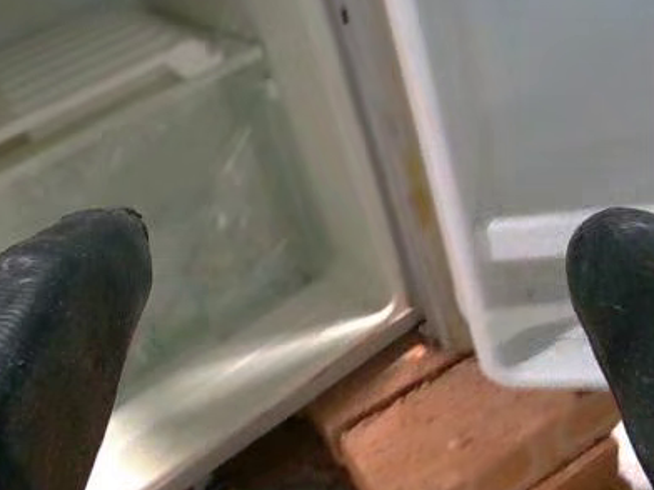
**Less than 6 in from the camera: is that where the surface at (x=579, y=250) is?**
Yes

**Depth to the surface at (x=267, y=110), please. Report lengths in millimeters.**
Approx. 524 mm

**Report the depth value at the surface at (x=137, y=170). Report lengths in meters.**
Approx. 0.489 m

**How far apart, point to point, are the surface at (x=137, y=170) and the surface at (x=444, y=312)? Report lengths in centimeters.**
Approx. 24.8 cm

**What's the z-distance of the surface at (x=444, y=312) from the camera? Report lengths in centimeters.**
Approx. 51.6 cm

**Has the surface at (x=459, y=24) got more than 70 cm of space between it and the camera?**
No

